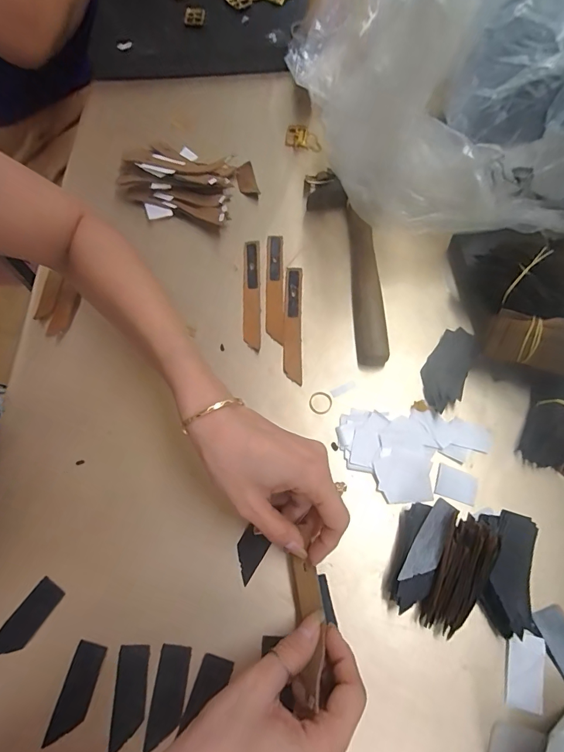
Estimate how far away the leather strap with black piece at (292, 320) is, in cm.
37.7
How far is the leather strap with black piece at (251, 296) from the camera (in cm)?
39.0
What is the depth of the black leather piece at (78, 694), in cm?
27.8
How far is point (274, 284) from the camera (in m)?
0.388
